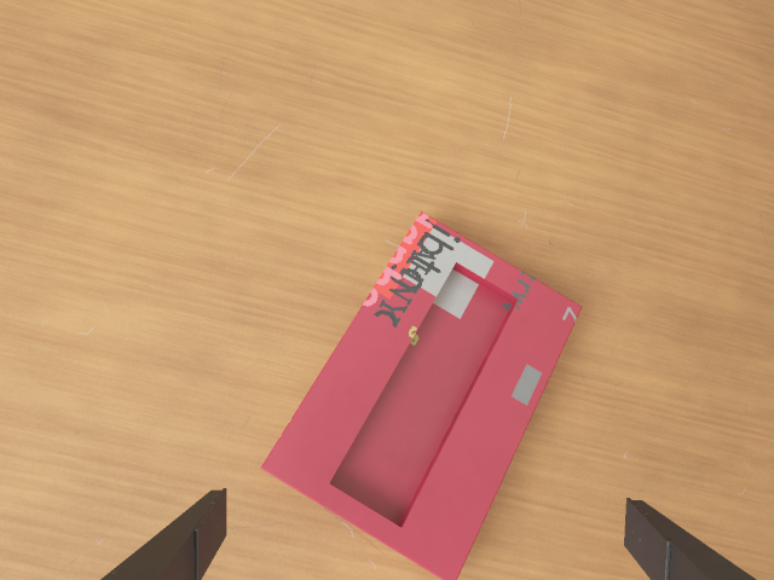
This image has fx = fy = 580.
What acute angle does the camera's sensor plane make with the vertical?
roughly 69°

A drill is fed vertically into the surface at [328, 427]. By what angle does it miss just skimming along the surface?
roughly 90°

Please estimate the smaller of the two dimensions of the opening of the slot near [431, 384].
roughly 1 inch

